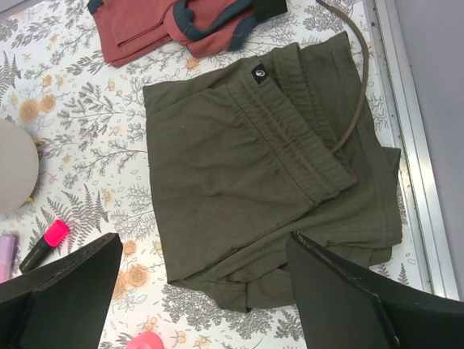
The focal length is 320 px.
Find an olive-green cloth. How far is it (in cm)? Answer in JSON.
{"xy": [246, 172], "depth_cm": 35.9}
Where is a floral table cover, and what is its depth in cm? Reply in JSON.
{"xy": [33, 71], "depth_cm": 51.9}
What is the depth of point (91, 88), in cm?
47.6
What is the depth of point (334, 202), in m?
0.335
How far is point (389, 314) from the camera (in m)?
0.066
